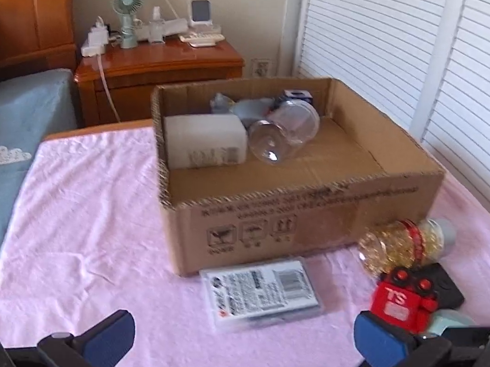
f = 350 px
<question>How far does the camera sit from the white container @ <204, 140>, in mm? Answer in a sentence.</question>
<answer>The estimated depth of the white container @ <204, 140> from the camera is 346 mm.</answer>
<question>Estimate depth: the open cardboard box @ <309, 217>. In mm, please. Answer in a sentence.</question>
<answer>The camera sees the open cardboard box @ <309, 217> at a depth of 271 mm.</answer>
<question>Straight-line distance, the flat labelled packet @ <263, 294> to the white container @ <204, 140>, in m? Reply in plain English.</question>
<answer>Straight-line distance, the flat labelled packet @ <263, 294> to the white container @ <204, 140>: 0.172 m.</answer>
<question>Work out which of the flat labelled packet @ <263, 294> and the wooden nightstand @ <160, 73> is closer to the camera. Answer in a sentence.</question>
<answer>When the flat labelled packet @ <263, 294> and the wooden nightstand @ <160, 73> are compared by distance to the camera, the closer is the flat labelled packet.</answer>
